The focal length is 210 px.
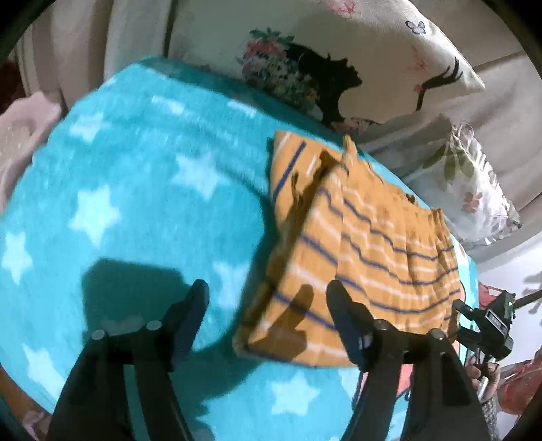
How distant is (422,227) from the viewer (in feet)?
0.91

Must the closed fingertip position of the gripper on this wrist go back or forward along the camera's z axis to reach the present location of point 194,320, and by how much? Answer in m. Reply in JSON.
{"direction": "back", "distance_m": 0.044}

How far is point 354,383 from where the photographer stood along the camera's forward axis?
175mm

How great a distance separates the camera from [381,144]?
1.207 feet

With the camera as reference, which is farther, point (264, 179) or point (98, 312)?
point (264, 179)

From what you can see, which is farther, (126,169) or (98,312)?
(126,169)

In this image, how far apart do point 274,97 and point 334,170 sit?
16.0cm

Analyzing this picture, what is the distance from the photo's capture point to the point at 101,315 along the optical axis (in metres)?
0.12

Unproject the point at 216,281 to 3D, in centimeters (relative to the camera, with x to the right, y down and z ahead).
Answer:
(-4.3, 4.5, 16.6)

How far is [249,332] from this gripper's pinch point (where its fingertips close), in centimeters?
4.9

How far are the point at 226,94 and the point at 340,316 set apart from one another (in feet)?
0.97

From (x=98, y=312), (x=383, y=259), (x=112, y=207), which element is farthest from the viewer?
(x=383, y=259)

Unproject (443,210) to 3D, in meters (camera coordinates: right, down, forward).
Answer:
(0.433, -0.042, 0.377)

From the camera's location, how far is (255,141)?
0.766 ft

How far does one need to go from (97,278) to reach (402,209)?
38.7 cm

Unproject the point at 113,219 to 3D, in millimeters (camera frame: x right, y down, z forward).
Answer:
(-135, -7, 145)

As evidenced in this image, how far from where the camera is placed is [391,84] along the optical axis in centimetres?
17.4

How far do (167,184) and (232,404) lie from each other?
20.7 centimetres

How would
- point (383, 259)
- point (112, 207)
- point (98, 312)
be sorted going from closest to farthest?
1. point (98, 312)
2. point (112, 207)
3. point (383, 259)

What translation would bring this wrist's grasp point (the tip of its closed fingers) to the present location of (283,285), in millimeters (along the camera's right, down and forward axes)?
(11, 8, 20)

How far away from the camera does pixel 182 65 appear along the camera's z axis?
242mm

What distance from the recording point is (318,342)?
15.0cm

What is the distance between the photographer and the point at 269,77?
0.23m

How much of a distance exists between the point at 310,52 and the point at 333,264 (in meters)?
0.23

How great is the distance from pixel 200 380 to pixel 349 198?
23.3cm

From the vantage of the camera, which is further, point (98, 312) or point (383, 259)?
point (383, 259)

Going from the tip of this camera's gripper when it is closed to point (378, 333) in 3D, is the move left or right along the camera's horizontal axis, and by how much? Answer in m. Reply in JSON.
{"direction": "right", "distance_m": 0.044}
